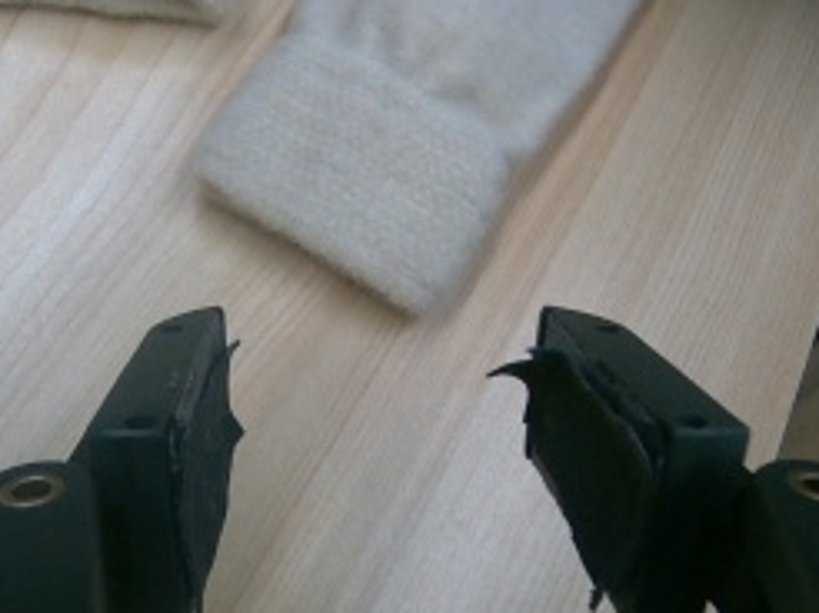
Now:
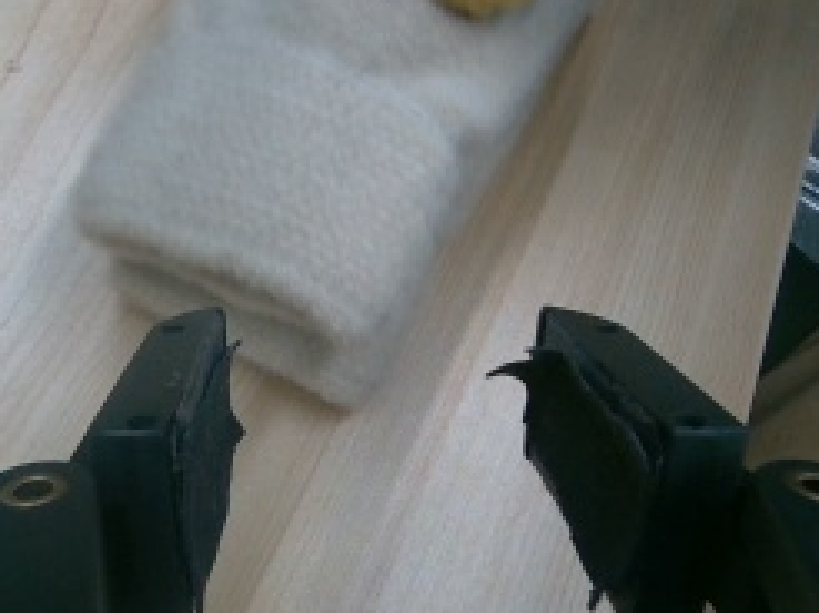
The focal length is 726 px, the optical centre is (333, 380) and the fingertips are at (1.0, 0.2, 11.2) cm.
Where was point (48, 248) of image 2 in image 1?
[136, 143]
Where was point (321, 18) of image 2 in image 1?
out of view
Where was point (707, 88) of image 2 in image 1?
[783, 51]
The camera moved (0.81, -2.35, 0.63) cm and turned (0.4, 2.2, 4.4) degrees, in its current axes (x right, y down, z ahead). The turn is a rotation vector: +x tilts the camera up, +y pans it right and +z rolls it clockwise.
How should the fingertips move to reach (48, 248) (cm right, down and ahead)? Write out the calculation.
Match in image 1: (136, 143)
Lens distortion: small
Without the rotation = (136, 143) rotated by (-0.4, -2.2, -4.4) degrees = (89, 163)
Parallax in y = 163 - 248 = -85 px
Pixels from centre = 163 - 380 = -217 px
Depth = (focal length * move down - pixels from centre * move ahead) / parallax = (726 * (-2.35) - (-217) * 0.63) / (-85) = (-1706.1 - (-136.71)) / (-85) = -1569.39 / (-85) = 18.5 cm
Right of the camera = (x - centre x) * depth / focal length = (48 - 333) * 18.5 / 726 = -7.3 cm
Down from the camera = (y - centre y) * depth / focal length = (248 - 380) * 18.5 / 726 = -3.4 cm
Offset = (right, down, depth) - fingertips = (-7.3, -3.4, 18.5) - (1.0, 0.2, 11.2) = (-8.3, -3.6, 7.3) cm
Would the fingertips close on that exact spot? no
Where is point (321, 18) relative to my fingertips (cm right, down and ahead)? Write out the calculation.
Match in image 1: out of view, so can't triangulate
Depth ≈ 18.1 cm
Right of the camera = (x - centre x) * depth / focal length = (321 - 333) * 18.1 / 726 = -0.3 cm
Down from the camera = (y - centre y) * depth / focal length = (18 - 380) * 18.1 / 726 = -9.0 cm
Offset = (right, down, depth) - fingertips = (-0.3, -9.0, 18.1) - (1.0, 0.2, 11.2) = (-1.3, -9.2, 6.9) cm
Would the fingertips close on that exact spot? no
